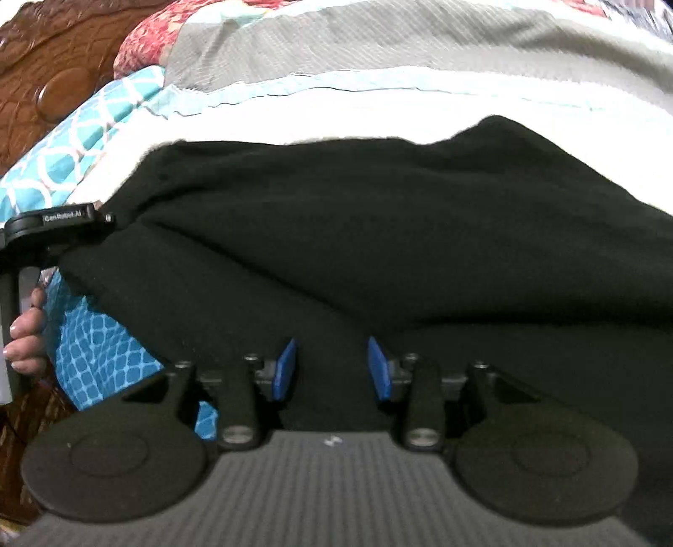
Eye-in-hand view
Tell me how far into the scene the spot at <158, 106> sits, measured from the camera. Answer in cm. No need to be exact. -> 58
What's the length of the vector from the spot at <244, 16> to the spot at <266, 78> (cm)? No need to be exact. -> 29
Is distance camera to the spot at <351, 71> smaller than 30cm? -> nope
